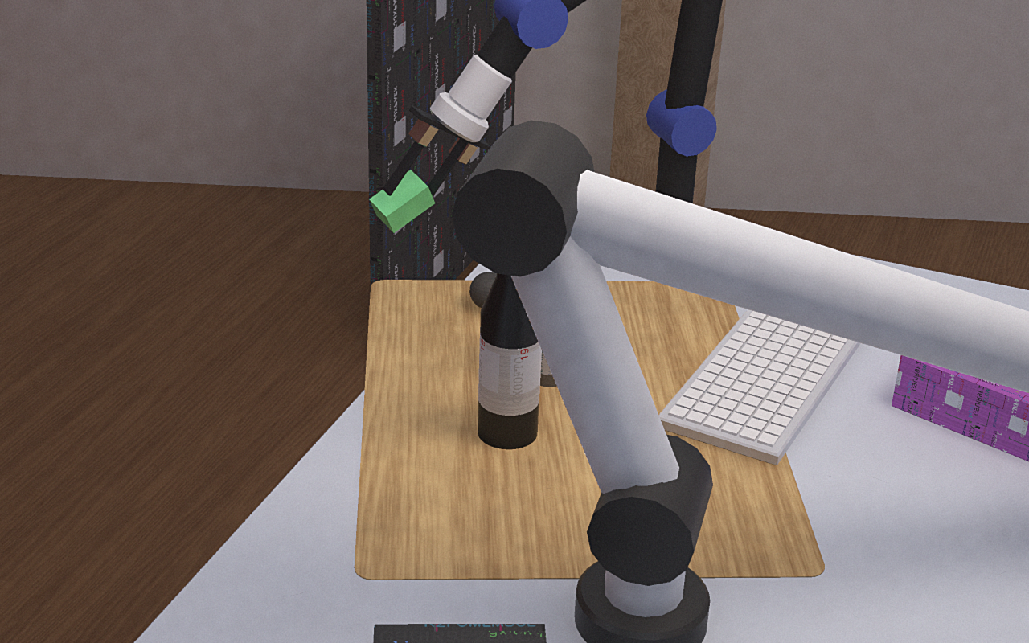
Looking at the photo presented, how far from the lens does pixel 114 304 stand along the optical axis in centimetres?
364.3

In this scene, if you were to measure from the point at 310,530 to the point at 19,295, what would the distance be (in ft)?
8.056

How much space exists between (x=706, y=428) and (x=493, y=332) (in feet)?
0.801

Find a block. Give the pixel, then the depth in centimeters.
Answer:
(403,202), 173.1 centimeters

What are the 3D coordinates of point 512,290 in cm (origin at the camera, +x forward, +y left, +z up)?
(146.4, 0.2, 2.9)

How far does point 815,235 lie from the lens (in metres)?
4.075

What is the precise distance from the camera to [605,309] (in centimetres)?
117.7

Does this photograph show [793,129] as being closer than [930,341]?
No

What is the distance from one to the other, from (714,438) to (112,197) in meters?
2.899

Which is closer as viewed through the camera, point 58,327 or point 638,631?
point 638,631

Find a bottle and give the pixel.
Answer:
(507,370)

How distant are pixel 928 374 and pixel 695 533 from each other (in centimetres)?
47.0

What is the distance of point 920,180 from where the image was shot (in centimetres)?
413.1

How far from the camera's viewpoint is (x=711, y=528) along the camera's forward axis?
4.731 ft

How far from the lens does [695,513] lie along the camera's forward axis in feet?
4.036

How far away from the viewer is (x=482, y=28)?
11.832ft

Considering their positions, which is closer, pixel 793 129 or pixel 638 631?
pixel 638 631

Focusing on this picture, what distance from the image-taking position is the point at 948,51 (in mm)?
3951

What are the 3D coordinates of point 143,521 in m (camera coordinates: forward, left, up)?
(2.945, 0.695, -0.374)
